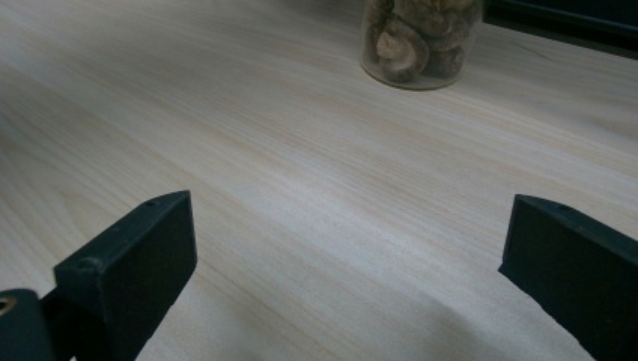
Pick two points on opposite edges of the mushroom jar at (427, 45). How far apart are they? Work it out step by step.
Real size ≈ 5.8 cm
Endpoints: (361, 45), (470, 45)
Apparent size = 470 - 361 = 109 px
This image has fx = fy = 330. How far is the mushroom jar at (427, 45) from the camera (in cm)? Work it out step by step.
Distance from the camera = focal length * real size / apparent size = 330 * 5.8 / 109 = 17.6 cm
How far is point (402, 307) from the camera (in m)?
0.111
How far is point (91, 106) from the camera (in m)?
0.181
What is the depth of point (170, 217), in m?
0.071
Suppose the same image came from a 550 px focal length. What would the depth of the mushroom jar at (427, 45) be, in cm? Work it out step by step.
Distance from the camera = focal length * real size / apparent size = 550 * 5.8 / 109 = 29.3 cm
